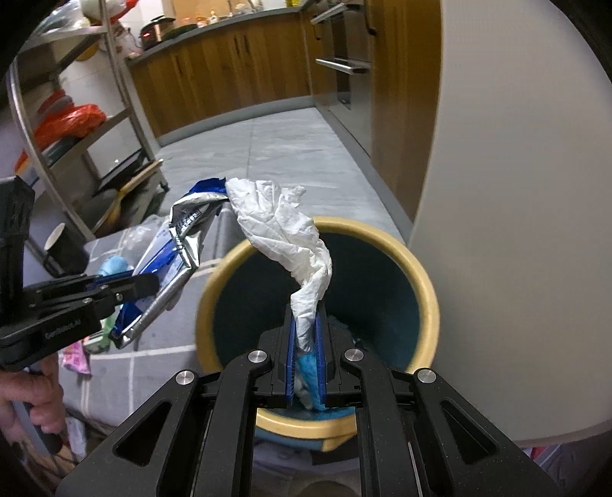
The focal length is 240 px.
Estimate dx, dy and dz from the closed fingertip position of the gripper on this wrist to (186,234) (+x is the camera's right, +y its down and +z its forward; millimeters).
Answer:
(-87, -50, 23)

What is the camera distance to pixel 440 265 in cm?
24.1

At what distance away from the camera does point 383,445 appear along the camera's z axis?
40 millimetres

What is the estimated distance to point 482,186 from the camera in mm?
148

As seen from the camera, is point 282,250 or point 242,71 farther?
point 242,71

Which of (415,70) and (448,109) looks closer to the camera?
(448,109)

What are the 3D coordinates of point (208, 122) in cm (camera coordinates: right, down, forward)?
(-70.2, -93.2, 138.8)

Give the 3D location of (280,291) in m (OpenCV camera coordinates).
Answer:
(-0.041, 0.062, 0.374)

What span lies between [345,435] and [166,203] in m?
1.04

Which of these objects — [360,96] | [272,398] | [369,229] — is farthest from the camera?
[360,96]

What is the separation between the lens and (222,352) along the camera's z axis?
23.1cm

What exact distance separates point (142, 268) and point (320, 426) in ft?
0.63

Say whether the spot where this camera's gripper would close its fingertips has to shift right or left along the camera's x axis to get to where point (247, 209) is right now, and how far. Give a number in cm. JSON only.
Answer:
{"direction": "left", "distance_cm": 3.5}

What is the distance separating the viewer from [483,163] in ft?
0.46

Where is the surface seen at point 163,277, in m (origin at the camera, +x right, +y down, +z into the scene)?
(-0.109, 0.019, 0.154)

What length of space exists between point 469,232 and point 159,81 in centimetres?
184.1

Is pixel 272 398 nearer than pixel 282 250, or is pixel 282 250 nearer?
pixel 272 398

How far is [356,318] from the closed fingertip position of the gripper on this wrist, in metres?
0.30

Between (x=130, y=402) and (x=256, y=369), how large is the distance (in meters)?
0.29

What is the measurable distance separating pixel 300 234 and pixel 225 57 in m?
1.63

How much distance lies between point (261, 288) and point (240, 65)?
1530mm

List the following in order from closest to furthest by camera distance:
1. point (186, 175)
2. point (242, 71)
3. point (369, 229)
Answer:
point (369, 229), point (186, 175), point (242, 71)

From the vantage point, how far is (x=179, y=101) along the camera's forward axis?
1211 mm

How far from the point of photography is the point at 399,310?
0.27 meters

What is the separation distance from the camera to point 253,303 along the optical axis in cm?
33.3

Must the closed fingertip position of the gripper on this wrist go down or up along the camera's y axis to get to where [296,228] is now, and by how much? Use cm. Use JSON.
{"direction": "up", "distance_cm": 5.0}

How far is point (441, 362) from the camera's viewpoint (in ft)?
0.83
